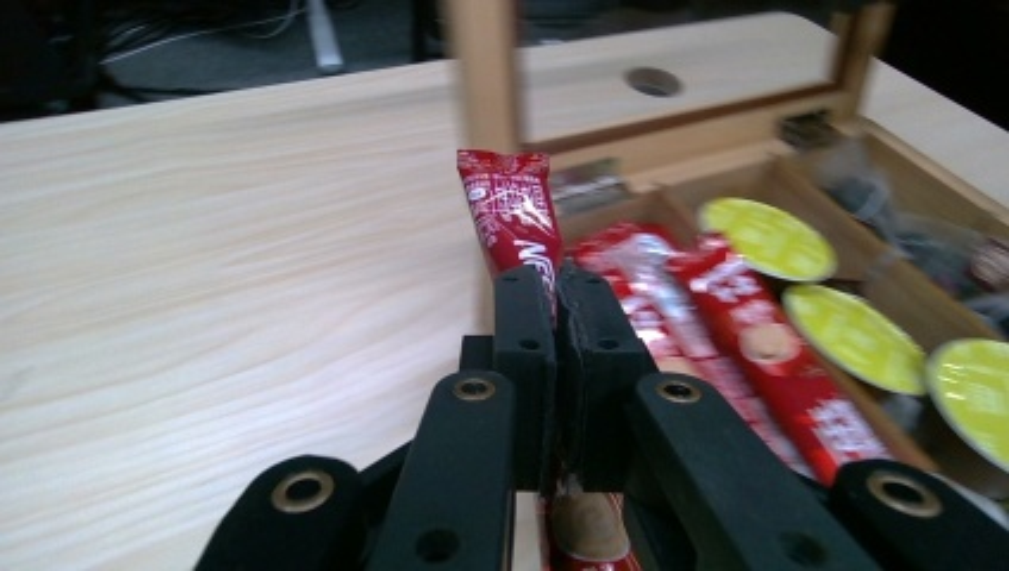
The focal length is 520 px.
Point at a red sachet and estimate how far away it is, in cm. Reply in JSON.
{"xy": [510, 215], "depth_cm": 11.7}
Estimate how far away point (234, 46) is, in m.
1.684
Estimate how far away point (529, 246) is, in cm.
11.2
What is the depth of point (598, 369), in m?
0.077
